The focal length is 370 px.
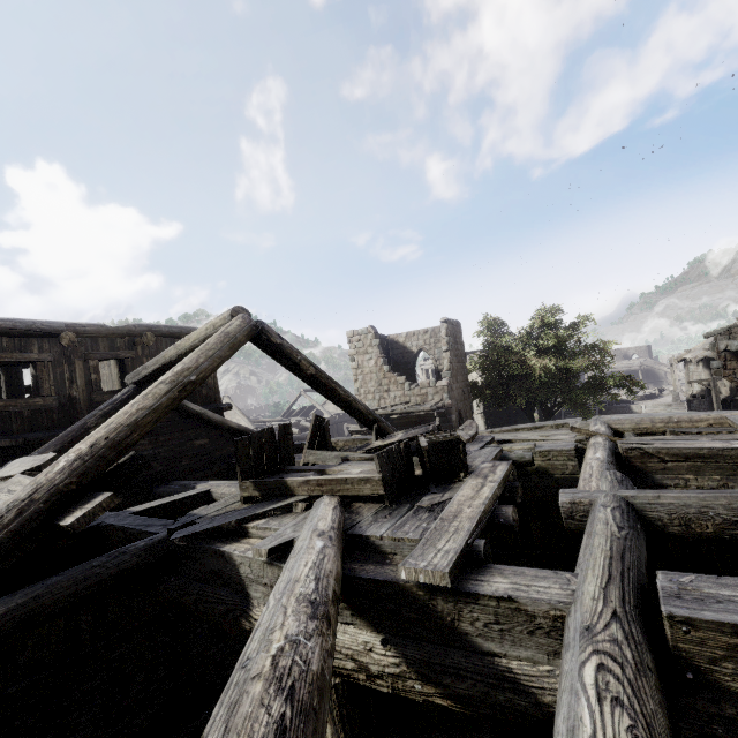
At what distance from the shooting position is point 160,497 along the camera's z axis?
322 inches

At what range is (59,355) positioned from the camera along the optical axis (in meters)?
10.0

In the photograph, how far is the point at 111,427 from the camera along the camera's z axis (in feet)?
14.2

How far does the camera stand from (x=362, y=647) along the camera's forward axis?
112 inches

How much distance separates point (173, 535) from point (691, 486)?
6535 mm

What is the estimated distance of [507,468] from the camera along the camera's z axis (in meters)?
4.32

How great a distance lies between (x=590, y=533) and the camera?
2.94 m

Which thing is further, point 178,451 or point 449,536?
point 178,451

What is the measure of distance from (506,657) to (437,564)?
67 cm

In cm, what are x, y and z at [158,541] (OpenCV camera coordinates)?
(-252, 206, 442)

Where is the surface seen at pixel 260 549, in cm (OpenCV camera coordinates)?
(-101, 168, 343)

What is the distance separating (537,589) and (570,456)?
3910 millimetres

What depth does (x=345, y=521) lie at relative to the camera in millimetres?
3719

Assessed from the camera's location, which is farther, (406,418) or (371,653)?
(406,418)

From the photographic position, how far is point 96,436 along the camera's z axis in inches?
165

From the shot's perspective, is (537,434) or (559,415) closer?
(537,434)

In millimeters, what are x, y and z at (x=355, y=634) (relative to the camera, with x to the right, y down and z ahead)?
(-105, 2099, 2914)

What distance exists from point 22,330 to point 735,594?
1334 centimetres

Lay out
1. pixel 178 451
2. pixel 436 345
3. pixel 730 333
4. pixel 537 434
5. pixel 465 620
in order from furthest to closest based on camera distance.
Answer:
pixel 436 345, pixel 730 333, pixel 178 451, pixel 537 434, pixel 465 620

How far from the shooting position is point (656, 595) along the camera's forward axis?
7.34 metres

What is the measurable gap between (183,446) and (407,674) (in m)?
8.79

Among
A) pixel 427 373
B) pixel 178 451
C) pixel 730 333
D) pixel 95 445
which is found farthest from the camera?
pixel 427 373

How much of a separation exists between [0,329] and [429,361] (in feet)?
115
